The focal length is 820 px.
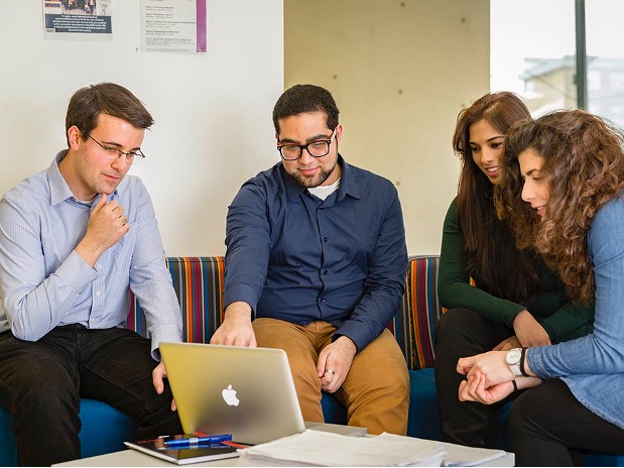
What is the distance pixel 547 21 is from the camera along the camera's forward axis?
5471mm

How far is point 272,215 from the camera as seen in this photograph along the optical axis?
2.63m

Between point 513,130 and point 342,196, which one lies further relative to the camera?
point 342,196

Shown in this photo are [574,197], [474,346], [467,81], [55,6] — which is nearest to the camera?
[574,197]

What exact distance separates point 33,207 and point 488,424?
141 cm

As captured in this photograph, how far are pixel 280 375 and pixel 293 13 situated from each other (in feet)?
11.7

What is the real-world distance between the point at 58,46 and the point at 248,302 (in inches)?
49.9

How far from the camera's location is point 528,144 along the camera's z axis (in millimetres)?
1943

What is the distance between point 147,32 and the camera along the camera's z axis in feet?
9.79

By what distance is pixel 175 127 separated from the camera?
301 cm

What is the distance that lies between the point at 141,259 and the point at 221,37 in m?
0.98

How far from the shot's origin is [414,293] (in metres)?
2.98

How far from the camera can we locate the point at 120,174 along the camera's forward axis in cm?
241

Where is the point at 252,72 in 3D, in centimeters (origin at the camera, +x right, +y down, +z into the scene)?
(-22, -60, 306)

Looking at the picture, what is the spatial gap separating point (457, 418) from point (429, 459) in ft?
2.73

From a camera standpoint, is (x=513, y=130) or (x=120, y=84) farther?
(x=120, y=84)

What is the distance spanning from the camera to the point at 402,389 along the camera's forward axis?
232 centimetres

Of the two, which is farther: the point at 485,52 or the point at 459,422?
the point at 485,52

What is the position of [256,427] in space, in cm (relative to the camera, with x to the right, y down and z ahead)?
(-11, 39, 168)

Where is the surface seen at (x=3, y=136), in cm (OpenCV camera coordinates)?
(-108, -34, 289)

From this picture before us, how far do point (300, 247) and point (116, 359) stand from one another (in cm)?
67

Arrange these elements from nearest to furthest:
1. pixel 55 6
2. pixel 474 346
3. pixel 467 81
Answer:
pixel 474 346
pixel 55 6
pixel 467 81

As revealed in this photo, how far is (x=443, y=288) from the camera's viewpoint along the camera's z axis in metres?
2.56
